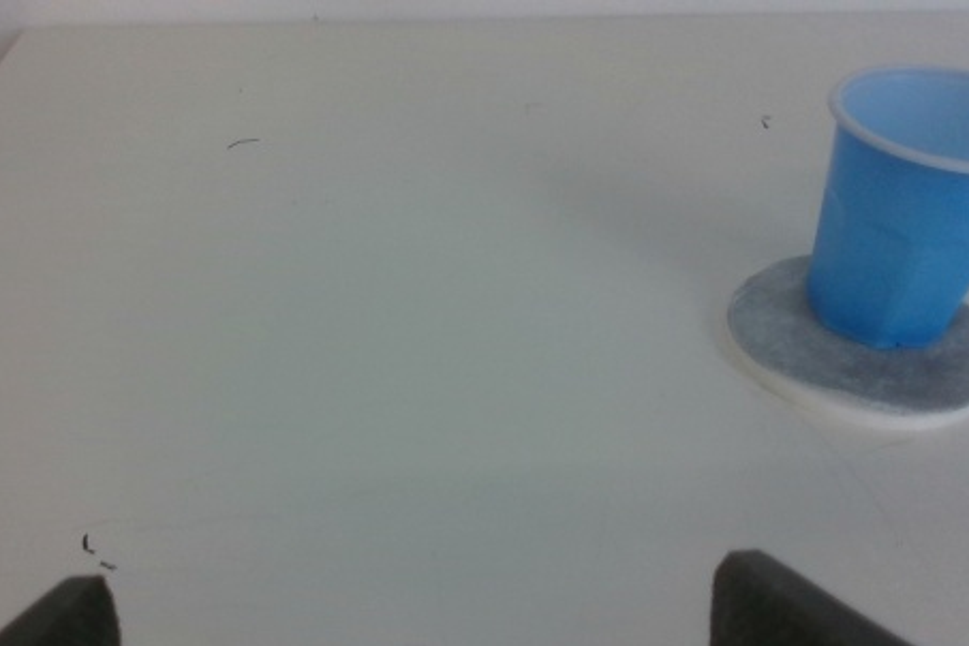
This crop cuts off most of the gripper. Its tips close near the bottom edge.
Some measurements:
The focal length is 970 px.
vertical offset, wrist-cam image, gripper line to the cup -> 2.9cm up.
What forward distance along the gripper's axis separates the fingertips from the cup? -> 21.7cm.
Which way should I jog the tool to line it up with the cup, left or right? -> Right.
